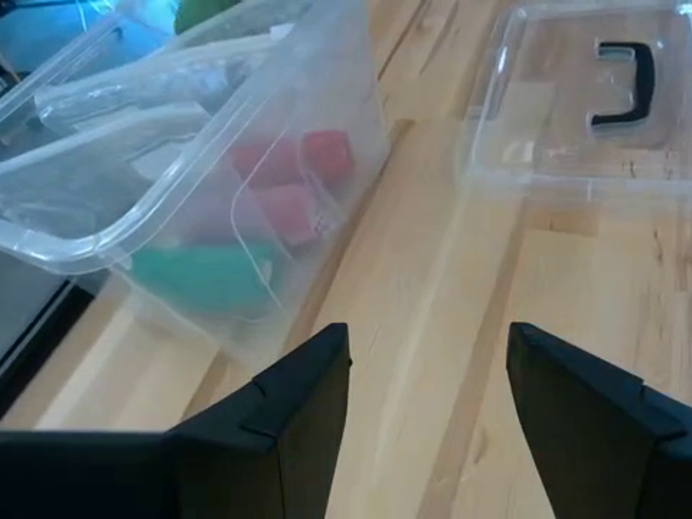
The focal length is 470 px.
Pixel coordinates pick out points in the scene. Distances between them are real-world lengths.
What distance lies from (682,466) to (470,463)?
21.0cm

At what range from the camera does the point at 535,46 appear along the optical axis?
0.425 meters

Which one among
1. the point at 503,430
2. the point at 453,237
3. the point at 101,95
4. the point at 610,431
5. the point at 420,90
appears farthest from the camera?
the point at 420,90

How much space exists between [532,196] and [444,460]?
0.624 ft

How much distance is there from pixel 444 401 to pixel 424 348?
0.117 ft

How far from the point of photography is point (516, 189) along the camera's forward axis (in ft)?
1.094

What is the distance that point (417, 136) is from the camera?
0.401 meters

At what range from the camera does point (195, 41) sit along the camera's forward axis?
28.3 centimetres

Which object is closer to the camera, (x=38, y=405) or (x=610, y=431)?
(x=610, y=431)

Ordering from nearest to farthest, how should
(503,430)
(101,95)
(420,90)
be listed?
(503,430) < (101,95) < (420,90)

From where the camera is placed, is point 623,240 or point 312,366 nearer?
point 312,366

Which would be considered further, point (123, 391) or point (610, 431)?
point (123, 391)

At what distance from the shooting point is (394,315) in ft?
0.999

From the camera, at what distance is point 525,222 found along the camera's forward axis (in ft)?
1.031

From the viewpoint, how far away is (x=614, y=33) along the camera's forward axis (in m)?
0.403

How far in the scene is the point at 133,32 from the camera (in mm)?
347

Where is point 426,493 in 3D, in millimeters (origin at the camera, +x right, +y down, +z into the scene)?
(42, 121, 237)

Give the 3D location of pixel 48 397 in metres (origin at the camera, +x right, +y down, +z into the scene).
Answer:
(-0.219, 0.102, 0.353)

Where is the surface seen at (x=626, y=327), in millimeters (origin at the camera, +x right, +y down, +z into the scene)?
(158, 39, 252)

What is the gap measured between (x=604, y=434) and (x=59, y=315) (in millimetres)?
422

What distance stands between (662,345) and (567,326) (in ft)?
0.161

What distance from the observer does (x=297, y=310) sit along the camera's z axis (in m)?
0.332

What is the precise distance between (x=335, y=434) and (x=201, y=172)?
0.177 meters
